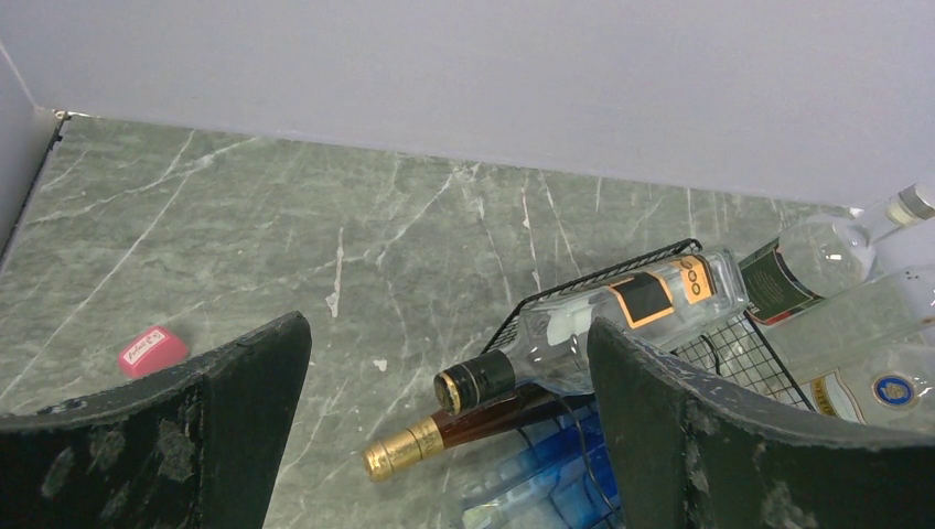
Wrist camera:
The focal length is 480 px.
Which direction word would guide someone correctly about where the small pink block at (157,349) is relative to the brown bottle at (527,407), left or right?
left
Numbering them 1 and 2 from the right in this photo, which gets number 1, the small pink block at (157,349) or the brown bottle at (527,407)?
the brown bottle
